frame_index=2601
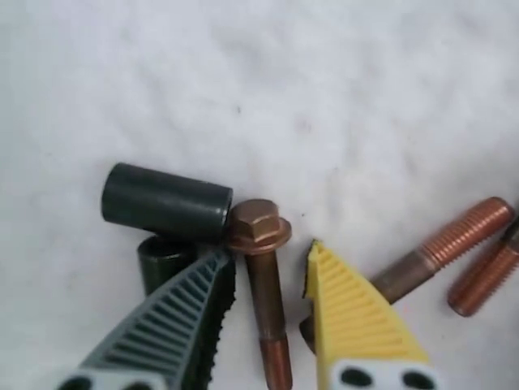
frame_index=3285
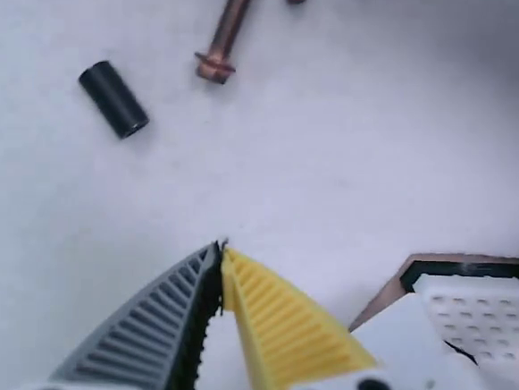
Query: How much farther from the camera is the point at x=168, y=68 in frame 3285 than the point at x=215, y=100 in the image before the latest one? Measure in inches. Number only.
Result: 3.8
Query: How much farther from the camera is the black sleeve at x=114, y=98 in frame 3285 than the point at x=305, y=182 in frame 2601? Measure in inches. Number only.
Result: 3.3
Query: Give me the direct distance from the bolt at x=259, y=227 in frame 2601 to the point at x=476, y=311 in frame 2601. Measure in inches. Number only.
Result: 3.1
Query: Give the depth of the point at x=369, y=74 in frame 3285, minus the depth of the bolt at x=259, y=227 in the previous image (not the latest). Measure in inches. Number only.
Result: 3.4
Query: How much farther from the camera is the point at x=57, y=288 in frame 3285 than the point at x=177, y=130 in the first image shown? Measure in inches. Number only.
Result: 5.4
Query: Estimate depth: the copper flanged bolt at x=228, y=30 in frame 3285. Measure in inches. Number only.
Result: 7.1
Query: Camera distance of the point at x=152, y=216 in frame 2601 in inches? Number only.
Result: 3.9
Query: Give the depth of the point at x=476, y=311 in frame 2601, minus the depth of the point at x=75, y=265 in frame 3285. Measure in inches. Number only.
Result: -4.6
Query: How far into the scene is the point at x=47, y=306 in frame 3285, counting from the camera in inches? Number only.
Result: 9.7
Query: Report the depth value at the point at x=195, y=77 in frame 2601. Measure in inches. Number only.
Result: 4.0
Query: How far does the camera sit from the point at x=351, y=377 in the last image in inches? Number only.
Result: 3.1
